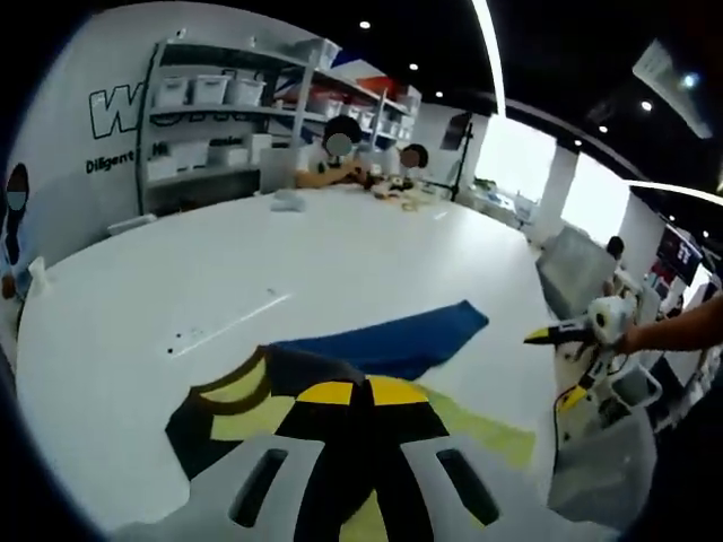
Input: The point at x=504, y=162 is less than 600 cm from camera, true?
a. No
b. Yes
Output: b
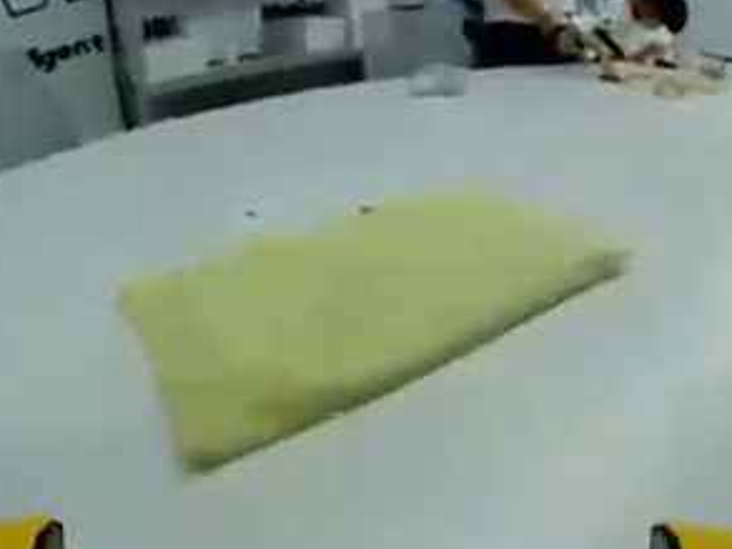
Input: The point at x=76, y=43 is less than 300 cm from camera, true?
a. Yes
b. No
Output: a
